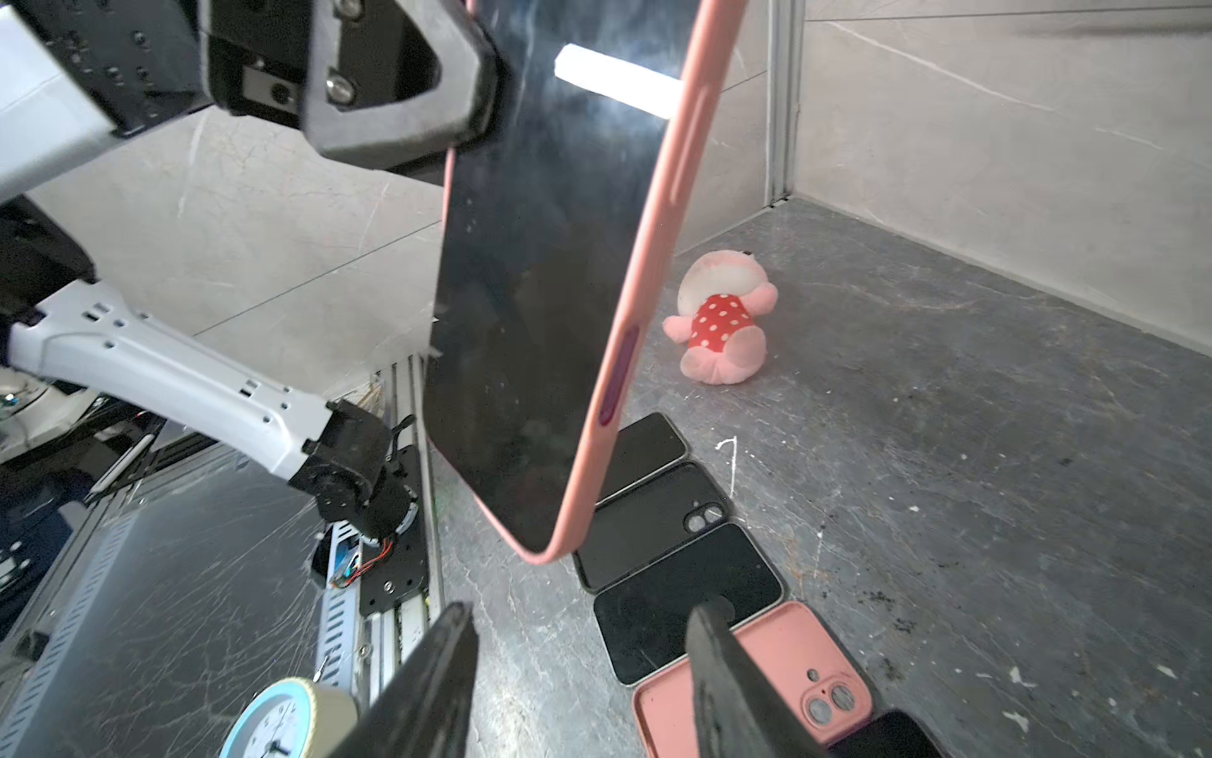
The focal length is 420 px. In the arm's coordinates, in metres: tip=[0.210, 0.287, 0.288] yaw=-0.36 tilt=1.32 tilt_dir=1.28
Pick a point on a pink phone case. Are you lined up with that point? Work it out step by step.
Pink phone case: at (784, 638)
Spot straight below the gripper: below the image
Offset right in the image ~ 0.085 m
Offset up in the image ~ 0.082 m
Image right, in the arm's axes = (cos(yaw), sin(yaw)) = (cos(-0.36), sin(-0.36)) = (0.936, -0.352)
Image up, in the arm's axes = (-sin(yaw), cos(yaw)) = (0.352, 0.936)
Move = offset right * image right + offset up * image up = 0.085 * (0.936, -0.352) + 0.082 * (0.352, 0.936) = (0.108, 0.047) m
Goal = tip + move = (0.210, 0.287) + (0.108, 0.047) = (0.318, 0.334) m
Distance to move = sqrt(0.108**2 + 0.047**2) = 0.118 m
Lined up (within 0.02 m)? 0.118 >= 0.02, so no
